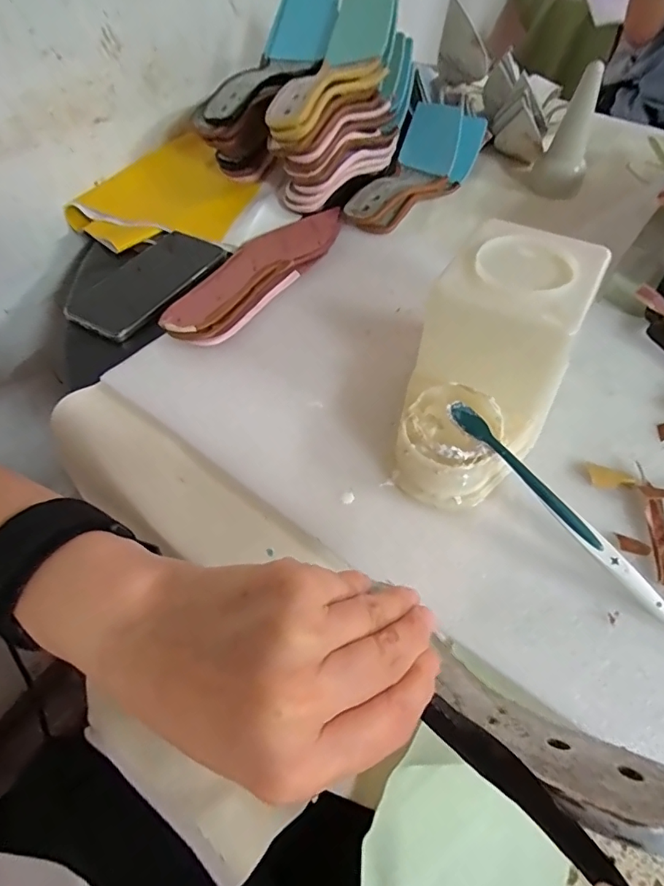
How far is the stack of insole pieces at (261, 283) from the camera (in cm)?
51.4
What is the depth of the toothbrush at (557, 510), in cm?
31.4
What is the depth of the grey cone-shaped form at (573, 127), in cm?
61.1
